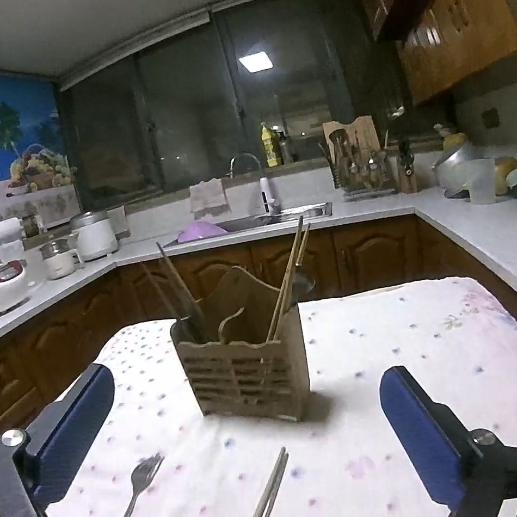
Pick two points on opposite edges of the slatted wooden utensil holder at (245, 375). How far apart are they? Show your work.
True span ≈ 18.8 cm
Edges: (227, 272), (249, 415)
Span in the image = √((249 - 227)² + (415 - 272)²) = 145 px
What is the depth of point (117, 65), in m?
2.034
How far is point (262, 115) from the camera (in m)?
1.927
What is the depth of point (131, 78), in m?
2.048
